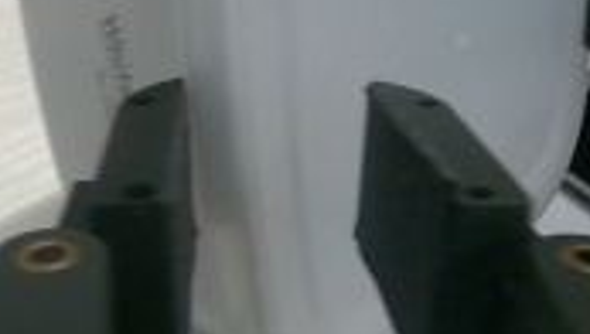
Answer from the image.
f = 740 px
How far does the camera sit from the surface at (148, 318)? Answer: Roughly 8.4cm
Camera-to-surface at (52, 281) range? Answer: Roughly 7.0cm
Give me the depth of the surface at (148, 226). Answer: Roughly 8.2cm
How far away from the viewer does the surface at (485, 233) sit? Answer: Roughly 8.2cm
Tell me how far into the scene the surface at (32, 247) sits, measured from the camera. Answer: Roughly 7.6cm
